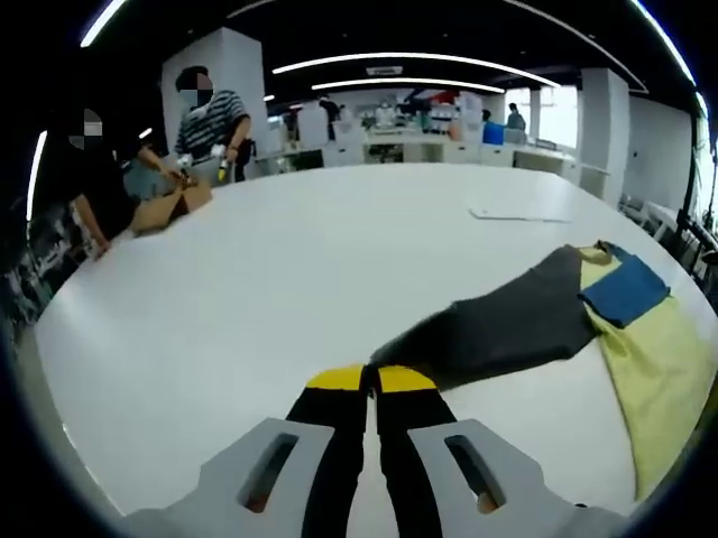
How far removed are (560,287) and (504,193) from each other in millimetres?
441

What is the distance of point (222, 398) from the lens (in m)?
0.167

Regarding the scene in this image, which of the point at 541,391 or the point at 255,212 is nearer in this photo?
the point at 541,391

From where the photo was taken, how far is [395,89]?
16.628 ft

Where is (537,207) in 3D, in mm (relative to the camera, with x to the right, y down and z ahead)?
(448, -150, 504)

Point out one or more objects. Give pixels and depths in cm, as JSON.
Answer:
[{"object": "white table", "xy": [293, 246], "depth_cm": 40.1}, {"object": "grey sleeve", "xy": [511, 325], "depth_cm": 21.9}, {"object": "paper strip", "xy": [516, 214], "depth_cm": 46.4}]

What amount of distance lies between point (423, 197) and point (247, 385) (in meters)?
0.535

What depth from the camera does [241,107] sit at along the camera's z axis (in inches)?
39.45

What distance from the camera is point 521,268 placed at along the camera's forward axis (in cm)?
30.1

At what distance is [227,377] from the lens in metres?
0.188

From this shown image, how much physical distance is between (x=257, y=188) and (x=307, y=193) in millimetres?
315

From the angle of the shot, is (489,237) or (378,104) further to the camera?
(378,104)

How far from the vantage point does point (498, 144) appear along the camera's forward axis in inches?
84.97

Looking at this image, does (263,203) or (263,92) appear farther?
(263,92)

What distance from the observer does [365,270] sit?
0.327 meters

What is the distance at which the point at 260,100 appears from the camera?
232.9 cm

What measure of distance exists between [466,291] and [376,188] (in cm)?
46.7

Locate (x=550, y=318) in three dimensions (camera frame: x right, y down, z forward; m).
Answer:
(0.211, 0.063, 0.213)
